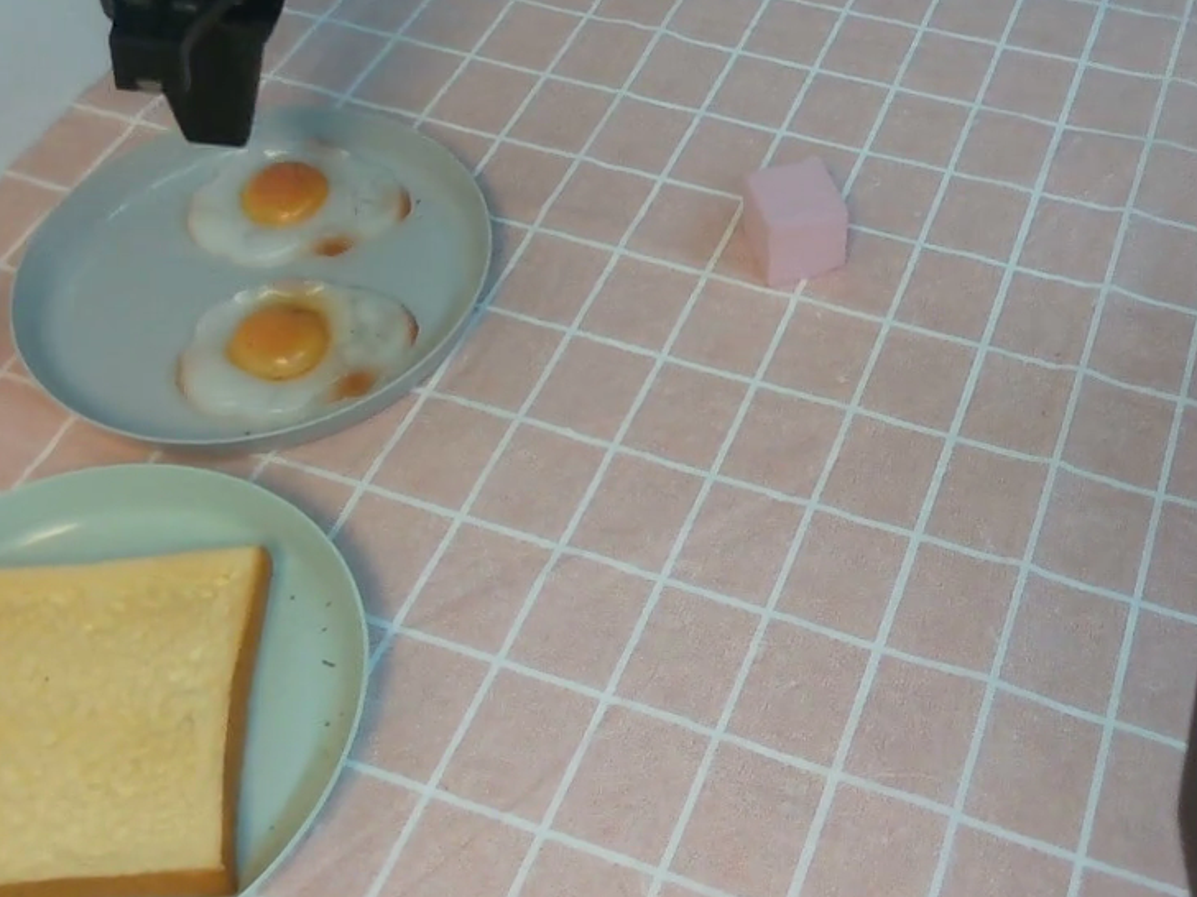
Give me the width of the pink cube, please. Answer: 4.7 centimeters
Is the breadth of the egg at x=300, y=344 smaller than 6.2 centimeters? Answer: No
